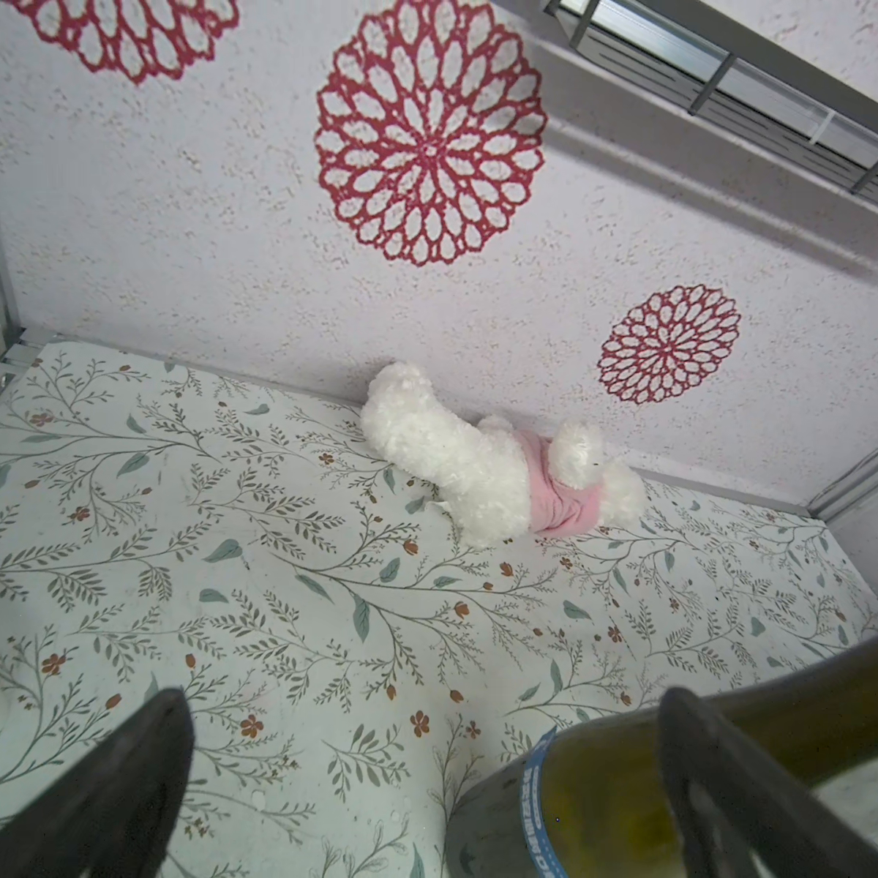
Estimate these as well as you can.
In the gripper frame, the blue-edged label at 531,808's up/down displacement from the approach line is nineteen centimetres down.
